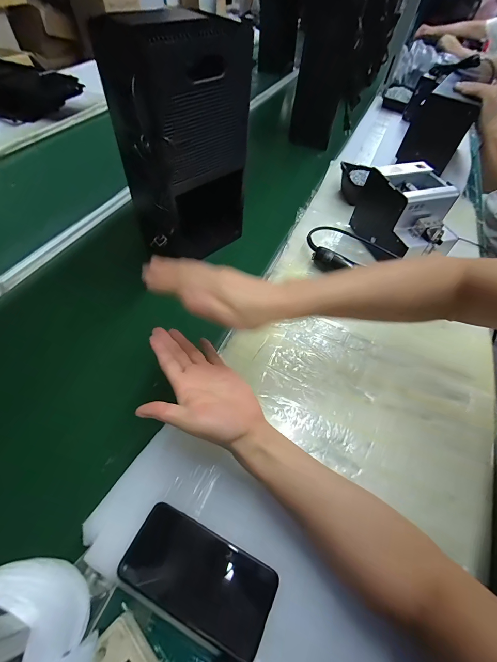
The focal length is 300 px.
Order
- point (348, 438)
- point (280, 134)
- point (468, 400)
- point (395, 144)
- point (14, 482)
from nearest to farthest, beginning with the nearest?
point (348, 438) < point (468, 400) < point (14, 482) < point (395, 144) < point (280, 134)

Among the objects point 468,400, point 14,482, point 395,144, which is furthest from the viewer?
point 395,144

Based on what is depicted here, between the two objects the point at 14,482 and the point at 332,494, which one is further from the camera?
the point at 14,482

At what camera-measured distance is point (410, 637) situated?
260 mm

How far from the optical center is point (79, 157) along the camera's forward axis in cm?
87.5

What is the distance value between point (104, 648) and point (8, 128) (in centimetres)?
132.7

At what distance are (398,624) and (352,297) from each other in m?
0.313

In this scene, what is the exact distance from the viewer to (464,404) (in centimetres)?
45.9

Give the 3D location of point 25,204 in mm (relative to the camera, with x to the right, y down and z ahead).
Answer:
(-602, -342, 797)

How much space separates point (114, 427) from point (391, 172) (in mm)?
844

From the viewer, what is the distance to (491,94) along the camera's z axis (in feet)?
2.440

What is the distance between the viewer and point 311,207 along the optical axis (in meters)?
0.755

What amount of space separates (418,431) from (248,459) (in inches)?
10.73

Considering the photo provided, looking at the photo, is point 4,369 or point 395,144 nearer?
point 4,369

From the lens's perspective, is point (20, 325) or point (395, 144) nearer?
point (20, 325)

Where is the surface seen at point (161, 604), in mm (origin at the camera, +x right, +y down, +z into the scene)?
(-86, 270, 291)

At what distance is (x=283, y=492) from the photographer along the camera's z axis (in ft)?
1.007

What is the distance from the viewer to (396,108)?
3.954 ft

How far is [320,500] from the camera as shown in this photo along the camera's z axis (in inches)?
12.07

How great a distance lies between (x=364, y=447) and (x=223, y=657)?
0.881 ft

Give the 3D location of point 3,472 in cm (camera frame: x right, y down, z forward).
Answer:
(-48.1, 27.8, 57.9)

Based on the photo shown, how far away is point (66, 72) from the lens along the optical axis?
102.5cm

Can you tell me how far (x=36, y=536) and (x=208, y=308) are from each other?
574mm
